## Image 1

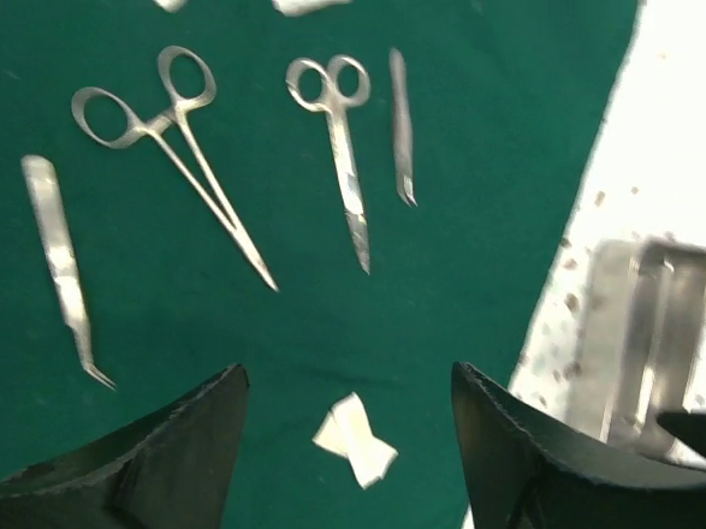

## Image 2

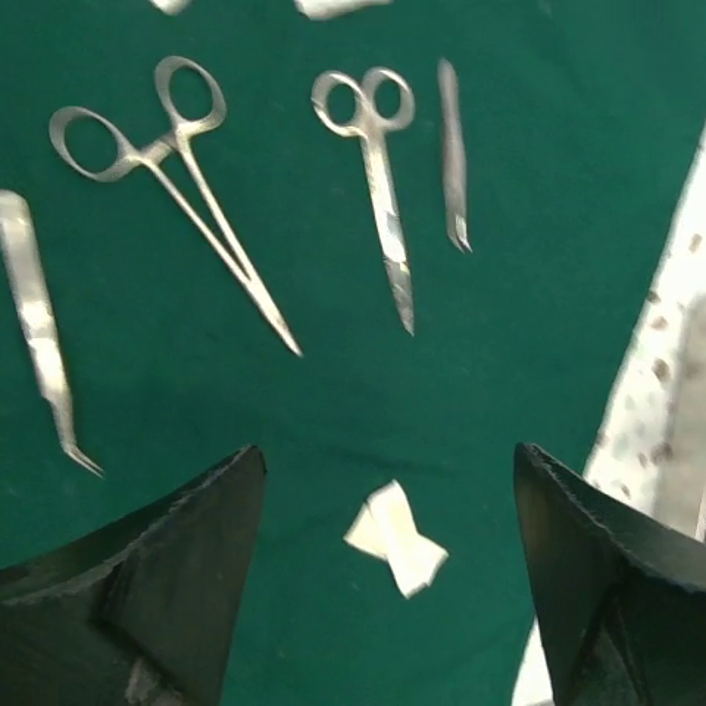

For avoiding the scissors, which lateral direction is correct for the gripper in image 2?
Right.
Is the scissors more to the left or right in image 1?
Left.
